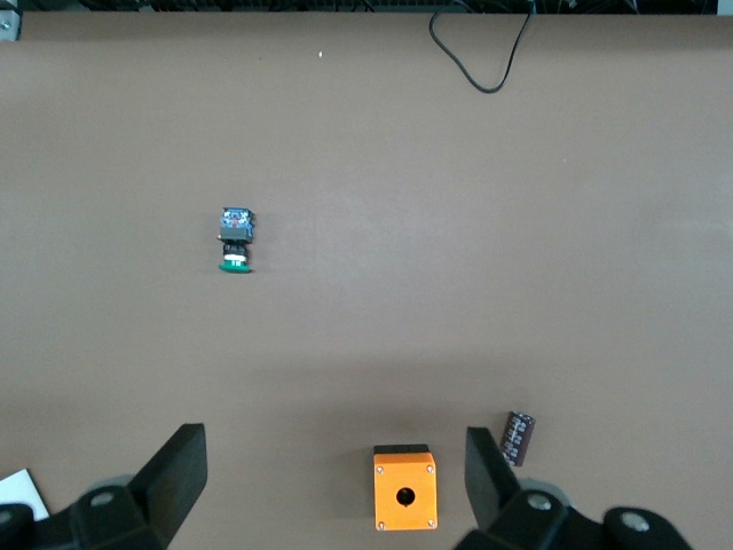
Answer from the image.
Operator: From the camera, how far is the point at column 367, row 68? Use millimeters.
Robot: Approximately 588 millimeters.
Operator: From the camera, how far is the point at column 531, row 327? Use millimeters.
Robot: Approximately 583 millimeters.
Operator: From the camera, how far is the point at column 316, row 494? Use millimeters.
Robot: Approximately 577 millimeters.
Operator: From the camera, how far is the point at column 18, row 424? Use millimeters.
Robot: Approximately 576 millimeters.
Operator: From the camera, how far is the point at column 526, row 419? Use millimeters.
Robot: Approximately 554 millimeters.
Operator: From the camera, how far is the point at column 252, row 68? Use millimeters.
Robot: Approximately 588 millimeters.
